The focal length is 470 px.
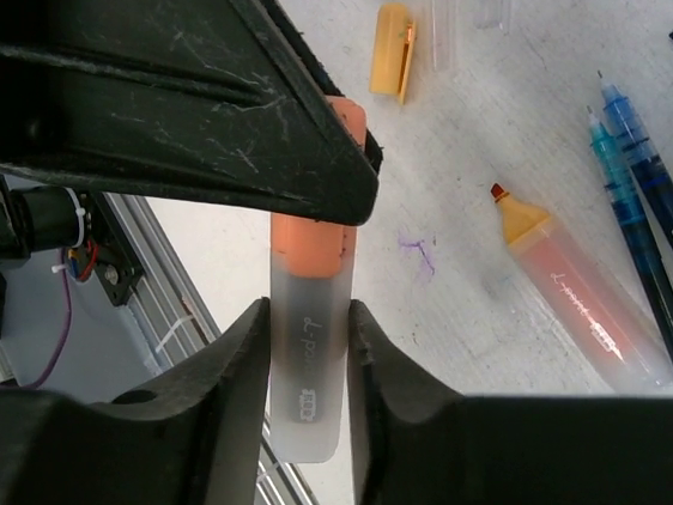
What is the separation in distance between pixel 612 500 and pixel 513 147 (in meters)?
0.200

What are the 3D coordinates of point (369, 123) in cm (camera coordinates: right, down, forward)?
(1.8, -6.9, 25.4)

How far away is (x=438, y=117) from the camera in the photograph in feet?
0.751

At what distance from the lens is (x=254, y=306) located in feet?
0.444

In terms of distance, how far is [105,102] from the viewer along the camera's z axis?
0.098 m

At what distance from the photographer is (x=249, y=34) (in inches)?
3.70

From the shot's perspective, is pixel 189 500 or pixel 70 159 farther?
pixel 70 159

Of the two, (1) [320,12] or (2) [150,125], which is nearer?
(2) [150,125]

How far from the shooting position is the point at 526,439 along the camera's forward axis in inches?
1.26

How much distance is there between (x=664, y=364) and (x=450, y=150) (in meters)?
0.129

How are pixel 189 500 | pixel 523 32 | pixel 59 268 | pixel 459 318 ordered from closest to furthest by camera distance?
pixel 189 500
pixel 523 32
pixel 459 318
pixel 59 268

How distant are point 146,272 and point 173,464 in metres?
0.417

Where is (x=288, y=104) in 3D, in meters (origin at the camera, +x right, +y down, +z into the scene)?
(-0.010, -0.031, 0.100)

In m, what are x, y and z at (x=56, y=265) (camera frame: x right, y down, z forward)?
(-0.335, 0.015, 0.554)

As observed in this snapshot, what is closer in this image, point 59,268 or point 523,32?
point 523,32

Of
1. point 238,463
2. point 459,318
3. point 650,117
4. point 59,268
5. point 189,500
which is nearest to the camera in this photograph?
point 189,500

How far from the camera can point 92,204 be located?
1.488ft

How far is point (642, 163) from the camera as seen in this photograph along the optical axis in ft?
0.572

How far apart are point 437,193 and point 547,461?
21.3cm

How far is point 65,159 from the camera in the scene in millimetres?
98

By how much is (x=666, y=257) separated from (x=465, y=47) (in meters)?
0.123

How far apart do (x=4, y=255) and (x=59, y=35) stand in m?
0.372

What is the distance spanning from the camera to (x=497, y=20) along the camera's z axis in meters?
0.204
